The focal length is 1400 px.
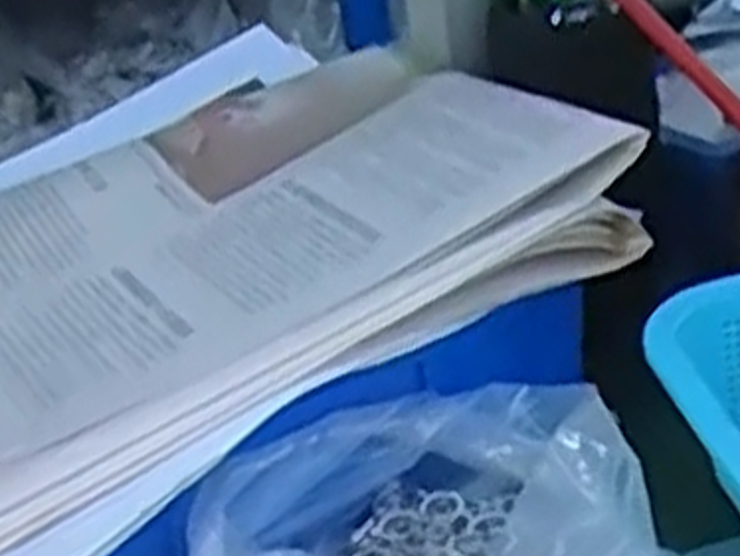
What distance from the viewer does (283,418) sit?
451 mm

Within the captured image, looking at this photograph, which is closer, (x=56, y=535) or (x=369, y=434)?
(x=56, y=535)

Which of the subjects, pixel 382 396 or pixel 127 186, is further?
pixel 127 186

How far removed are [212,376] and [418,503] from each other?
0.096m

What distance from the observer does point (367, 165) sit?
1.733ft

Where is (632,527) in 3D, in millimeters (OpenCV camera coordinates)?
(77, 74, 412)

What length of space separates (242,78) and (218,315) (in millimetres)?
192

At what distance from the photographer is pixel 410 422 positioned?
49.3cm

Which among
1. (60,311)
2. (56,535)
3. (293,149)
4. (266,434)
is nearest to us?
(56,535)

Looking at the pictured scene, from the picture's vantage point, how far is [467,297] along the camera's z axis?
48.0cm

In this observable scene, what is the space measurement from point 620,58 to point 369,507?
205 millimetres

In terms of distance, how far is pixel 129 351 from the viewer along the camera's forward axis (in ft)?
1.534

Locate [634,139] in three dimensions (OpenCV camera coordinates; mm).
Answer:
(91, -47, 488)

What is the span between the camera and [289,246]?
1.616 ft

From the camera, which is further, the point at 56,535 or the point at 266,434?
the point at 266,434

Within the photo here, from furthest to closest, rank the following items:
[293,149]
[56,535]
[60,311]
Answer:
[293,149] > [60,311] > [56,535]

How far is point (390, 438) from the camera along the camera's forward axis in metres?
0.491

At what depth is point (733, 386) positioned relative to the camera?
51.3 cm

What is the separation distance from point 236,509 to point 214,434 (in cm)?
3.8

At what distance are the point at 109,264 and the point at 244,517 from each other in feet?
0.396

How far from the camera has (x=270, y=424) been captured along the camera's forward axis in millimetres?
447

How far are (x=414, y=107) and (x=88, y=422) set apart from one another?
192 mm

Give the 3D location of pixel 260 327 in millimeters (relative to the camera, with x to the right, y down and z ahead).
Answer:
(-36, 16, 454)
